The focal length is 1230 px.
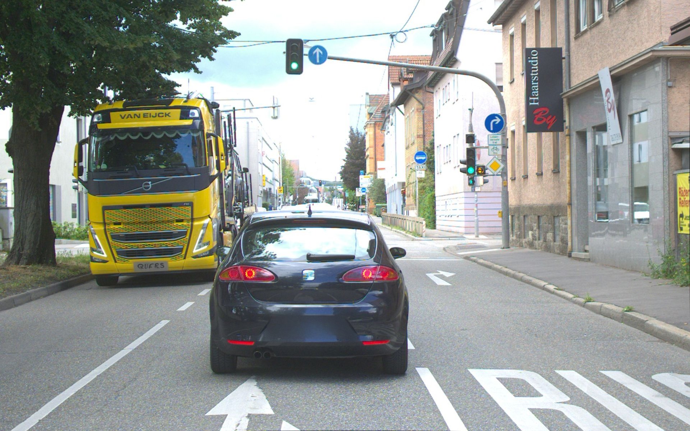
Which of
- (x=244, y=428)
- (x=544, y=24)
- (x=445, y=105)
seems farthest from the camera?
(x=445, y=105)

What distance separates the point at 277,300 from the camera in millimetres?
10027

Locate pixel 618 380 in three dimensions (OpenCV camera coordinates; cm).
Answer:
(245, 150, 1095)

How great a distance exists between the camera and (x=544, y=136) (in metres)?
34.3

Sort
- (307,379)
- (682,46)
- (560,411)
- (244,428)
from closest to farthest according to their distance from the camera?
(244,428) → (560,411) → (307,379) → (682,46)

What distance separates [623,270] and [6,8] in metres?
13.4

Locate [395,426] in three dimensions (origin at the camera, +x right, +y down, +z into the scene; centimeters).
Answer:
(37, 147, 846)

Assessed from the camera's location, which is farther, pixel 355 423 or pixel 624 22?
pixel 624 22

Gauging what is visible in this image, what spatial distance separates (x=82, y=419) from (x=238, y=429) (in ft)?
4.31

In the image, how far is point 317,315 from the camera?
9.92m

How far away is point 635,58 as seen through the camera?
23871 millimetres

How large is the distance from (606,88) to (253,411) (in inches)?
736

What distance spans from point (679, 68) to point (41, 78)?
39.2 ft

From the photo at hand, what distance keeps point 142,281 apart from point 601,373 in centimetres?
1581

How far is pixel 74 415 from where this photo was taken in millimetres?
9082

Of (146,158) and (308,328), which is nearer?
(308,328)

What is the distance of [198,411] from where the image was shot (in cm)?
906

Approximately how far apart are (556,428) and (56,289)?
615 inches

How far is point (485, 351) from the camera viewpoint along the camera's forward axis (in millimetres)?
13013

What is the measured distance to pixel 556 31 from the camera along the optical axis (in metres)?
32.0

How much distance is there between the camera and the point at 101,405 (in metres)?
9.46

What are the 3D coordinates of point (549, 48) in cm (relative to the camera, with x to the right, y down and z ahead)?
(567, -444, 3375)

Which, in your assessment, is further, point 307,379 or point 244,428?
point 307,379
